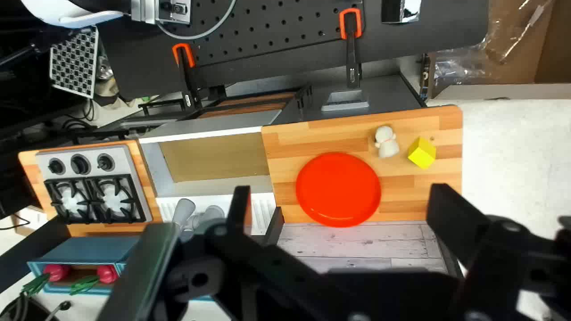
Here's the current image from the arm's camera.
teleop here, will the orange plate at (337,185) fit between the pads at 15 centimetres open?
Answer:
no
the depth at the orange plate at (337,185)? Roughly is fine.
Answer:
Around 29 inches.
